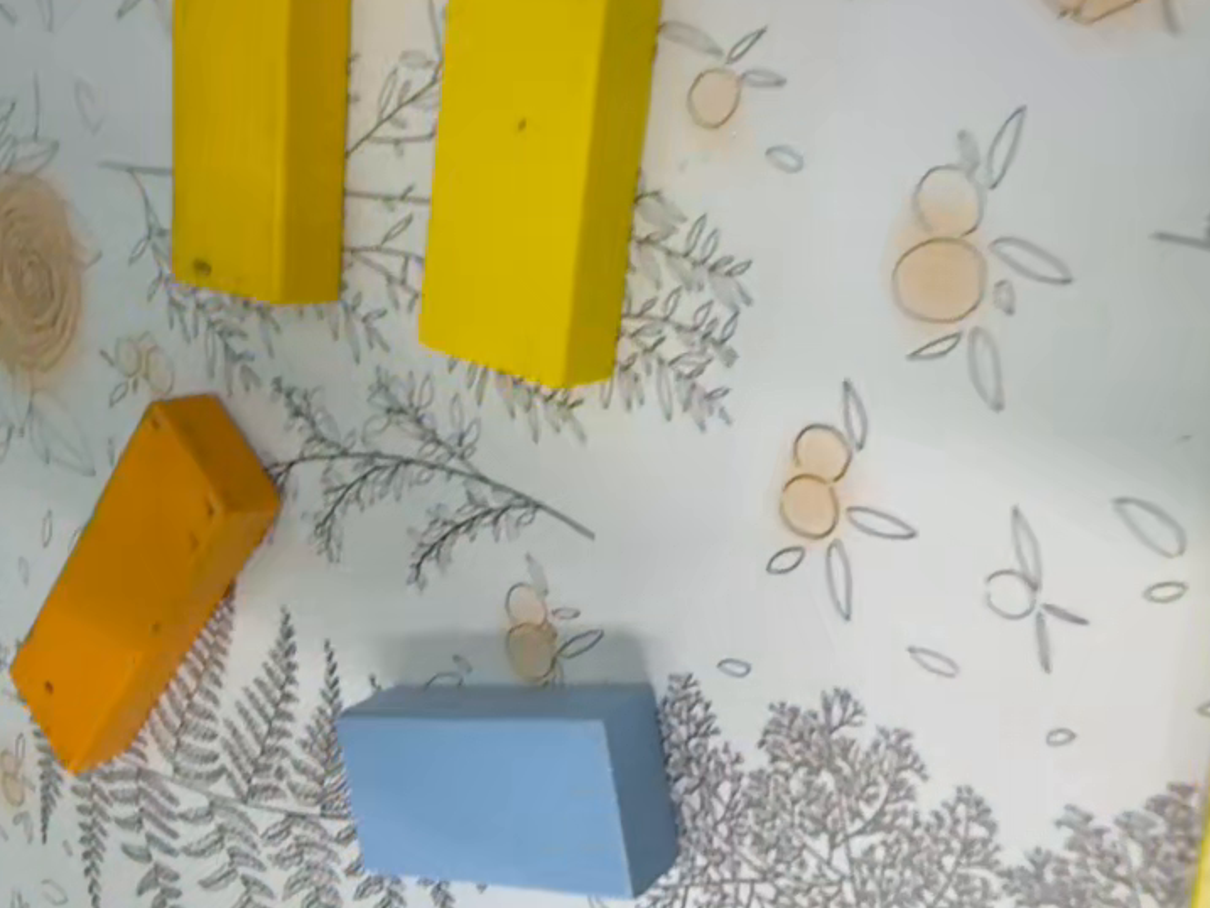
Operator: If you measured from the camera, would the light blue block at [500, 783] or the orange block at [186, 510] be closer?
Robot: the light blue block
